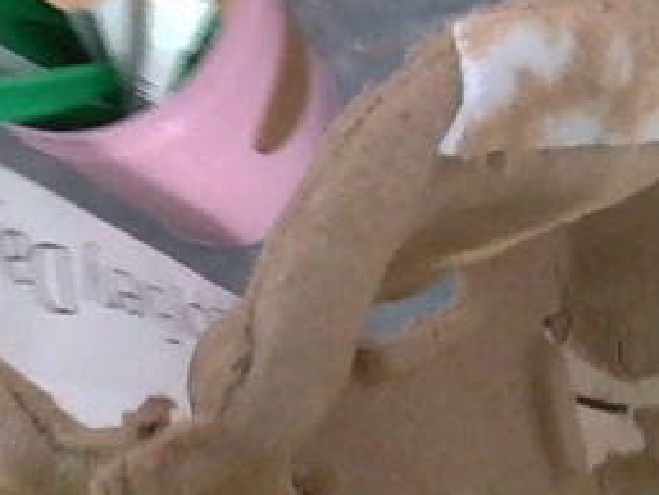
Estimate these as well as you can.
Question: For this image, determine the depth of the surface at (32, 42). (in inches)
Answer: 13.7 in from the camera.

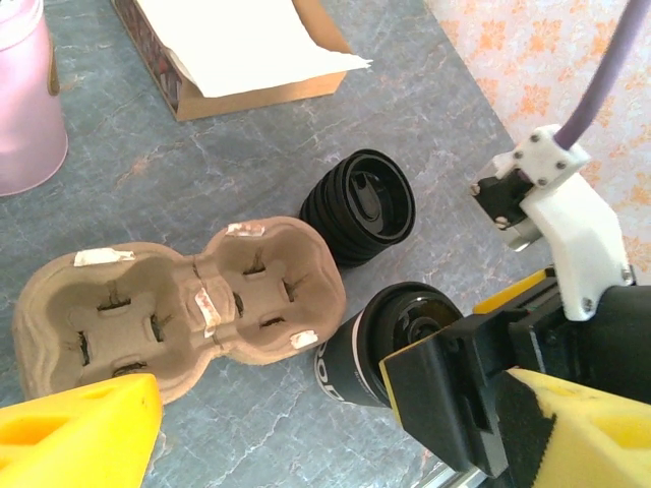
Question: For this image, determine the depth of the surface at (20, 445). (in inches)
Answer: 2.6 in from the camera.

